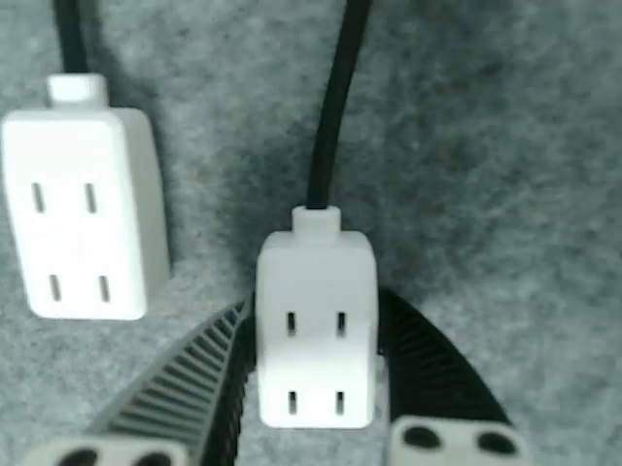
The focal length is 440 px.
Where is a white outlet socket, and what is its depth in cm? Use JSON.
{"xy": [316, 292], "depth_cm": 10.2}
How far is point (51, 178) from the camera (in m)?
0.104
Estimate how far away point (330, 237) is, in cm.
10.8
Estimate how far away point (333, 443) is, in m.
0.145
